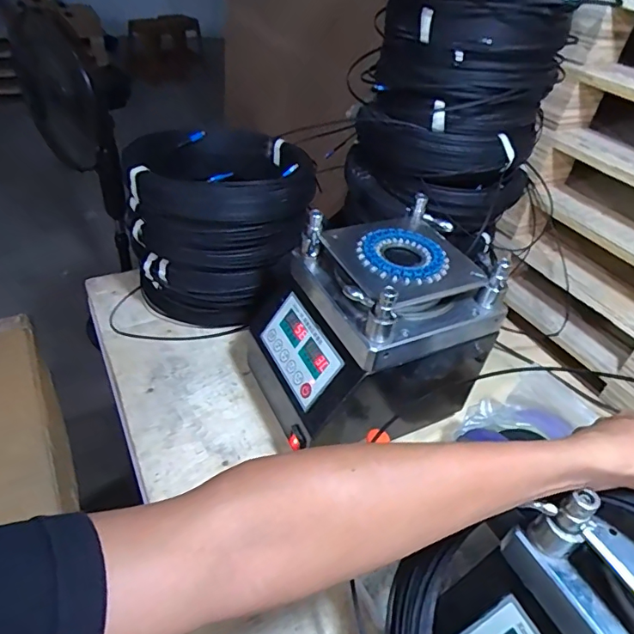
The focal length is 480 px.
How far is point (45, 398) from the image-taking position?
0.979 metres

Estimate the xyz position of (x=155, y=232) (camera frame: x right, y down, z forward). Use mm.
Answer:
(-256, -134, 768)

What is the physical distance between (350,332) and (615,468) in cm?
30.2

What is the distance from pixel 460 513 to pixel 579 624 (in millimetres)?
179

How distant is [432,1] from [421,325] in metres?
0.519

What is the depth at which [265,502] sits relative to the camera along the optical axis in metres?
0.258

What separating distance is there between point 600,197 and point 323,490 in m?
1.031

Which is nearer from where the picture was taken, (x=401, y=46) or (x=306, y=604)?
(x=306, y=604)

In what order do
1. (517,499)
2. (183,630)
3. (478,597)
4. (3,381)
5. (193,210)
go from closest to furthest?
(183,630) < (517,499) < (478,597) < (193,210) < (3,381)

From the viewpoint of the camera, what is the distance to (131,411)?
720 mm

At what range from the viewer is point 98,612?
20.6cm

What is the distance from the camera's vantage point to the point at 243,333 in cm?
87.4

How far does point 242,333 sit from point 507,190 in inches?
21.80

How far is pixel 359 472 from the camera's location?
0.280 metres

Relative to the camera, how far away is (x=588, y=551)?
0.388 meters

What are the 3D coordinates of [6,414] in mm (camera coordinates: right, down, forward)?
(-621, 195, 969)

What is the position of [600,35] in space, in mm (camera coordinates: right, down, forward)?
(493, -490, 844)

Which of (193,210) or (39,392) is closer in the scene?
(193,210)

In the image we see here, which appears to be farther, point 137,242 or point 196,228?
point 137,242

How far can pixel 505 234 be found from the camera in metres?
1.098

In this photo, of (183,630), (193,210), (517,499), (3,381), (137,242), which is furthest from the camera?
(3,381)

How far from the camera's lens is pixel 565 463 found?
325mm

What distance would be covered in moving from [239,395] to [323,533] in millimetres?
535
